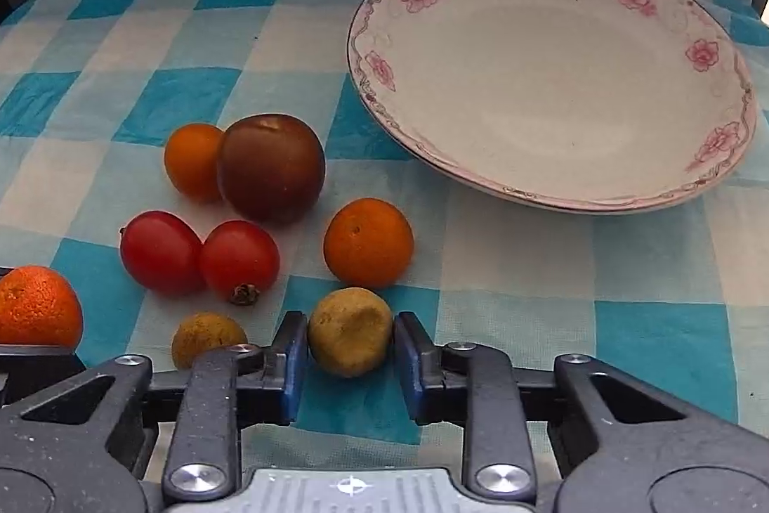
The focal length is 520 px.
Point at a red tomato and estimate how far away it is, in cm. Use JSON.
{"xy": [240, 260], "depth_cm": 17.2}
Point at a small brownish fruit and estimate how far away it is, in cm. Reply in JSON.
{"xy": [272, 158], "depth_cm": 18.3}
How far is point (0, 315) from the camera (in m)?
0.128
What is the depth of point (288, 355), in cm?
10.7
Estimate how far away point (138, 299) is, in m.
0.192
